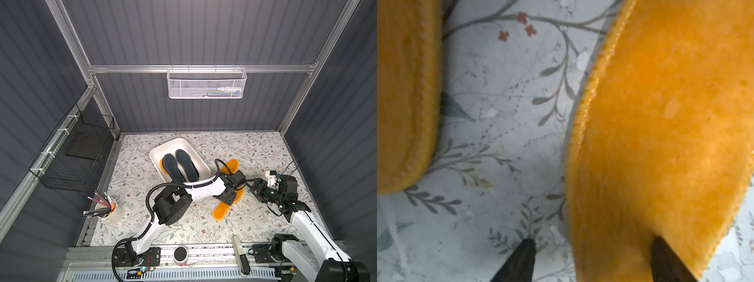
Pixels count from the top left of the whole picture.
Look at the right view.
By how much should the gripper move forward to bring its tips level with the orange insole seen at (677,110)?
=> 1.3 cm
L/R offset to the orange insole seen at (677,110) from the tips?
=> 3.4 cm right
